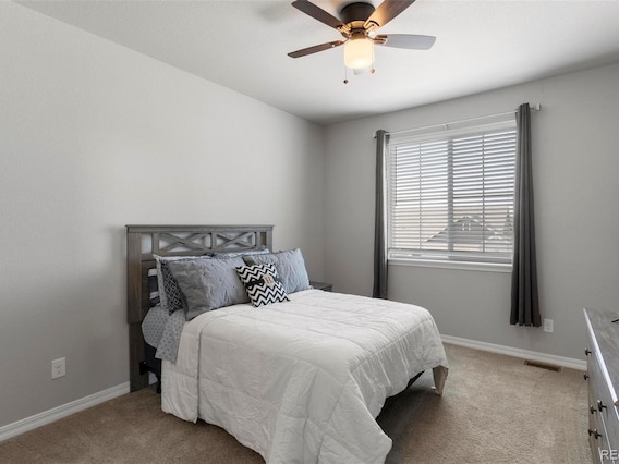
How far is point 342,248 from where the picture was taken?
454cm

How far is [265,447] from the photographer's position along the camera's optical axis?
5.92 feet

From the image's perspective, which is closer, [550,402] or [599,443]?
[599,443]

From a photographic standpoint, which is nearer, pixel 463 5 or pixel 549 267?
pixel 463 5

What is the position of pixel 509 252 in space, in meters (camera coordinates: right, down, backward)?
(1.98, 0.20, -3.38)

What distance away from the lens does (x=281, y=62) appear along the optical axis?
2.87 m

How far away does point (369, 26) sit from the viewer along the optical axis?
6.70 feet

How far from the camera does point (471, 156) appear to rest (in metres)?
3.59

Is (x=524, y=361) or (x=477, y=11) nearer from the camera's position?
(x=477, y=11)

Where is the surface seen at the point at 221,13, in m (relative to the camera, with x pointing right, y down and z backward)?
(-0.55, -1.38, -2.22)

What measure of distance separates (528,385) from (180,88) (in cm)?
374

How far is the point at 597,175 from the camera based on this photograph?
9.48 feet

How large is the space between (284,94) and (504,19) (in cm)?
204

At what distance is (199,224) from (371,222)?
2065 mm

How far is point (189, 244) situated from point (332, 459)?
6.85 feet

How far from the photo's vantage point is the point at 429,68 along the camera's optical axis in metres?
2.91

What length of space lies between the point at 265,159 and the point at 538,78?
2772mm

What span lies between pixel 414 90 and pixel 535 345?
2711mm

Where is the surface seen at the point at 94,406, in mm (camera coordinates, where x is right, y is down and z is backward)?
(-1502, 1223, -2497)

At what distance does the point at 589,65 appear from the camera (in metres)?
2.84

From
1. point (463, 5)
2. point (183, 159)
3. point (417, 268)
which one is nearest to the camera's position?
point (463, 5)

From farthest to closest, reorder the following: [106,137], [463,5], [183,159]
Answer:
[183,159]
[106,137]
[463,5]

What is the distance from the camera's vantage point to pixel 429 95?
353 cm
